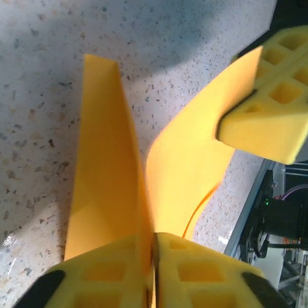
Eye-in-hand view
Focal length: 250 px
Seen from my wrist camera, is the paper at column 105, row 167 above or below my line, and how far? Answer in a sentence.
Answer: Shift 1.0 cm up to line up.
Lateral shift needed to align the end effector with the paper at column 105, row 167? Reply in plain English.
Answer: 2.4 cm to the left to line up with the paper at column 105, row 167.
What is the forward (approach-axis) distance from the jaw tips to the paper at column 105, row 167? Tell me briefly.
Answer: About 4.1 cm, forward only.
